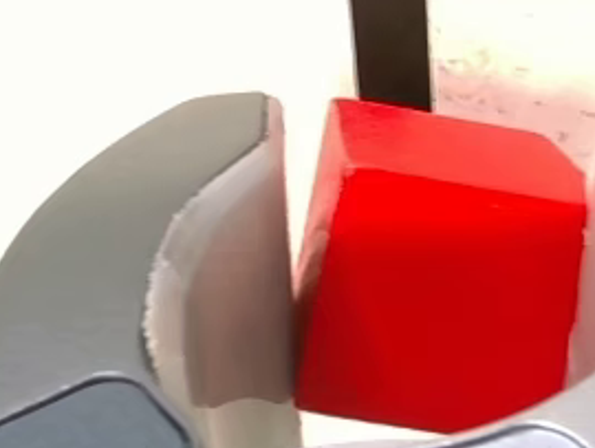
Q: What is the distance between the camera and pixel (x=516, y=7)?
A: Measured from the camera, pixel (x=516, y=7) is 19.7 cm away.
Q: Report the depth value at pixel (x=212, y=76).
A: From where the picture was taken, pixel (x=212, y=76) is about 21.1 cm away.
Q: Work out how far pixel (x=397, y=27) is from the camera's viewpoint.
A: Pixel (x=397, y=27) sits 20.1 cm from the camera.
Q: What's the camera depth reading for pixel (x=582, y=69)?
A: Pixel (x=582, y=69) has a depth from the camera of 20.3 cm.
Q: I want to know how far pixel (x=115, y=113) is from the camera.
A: Measured from the camera, pixel (x=115, y=113) is 21.8 cm away.
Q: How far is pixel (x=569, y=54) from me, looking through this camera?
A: The depth of pixel (x=569, y=54) is 20.2 cm.
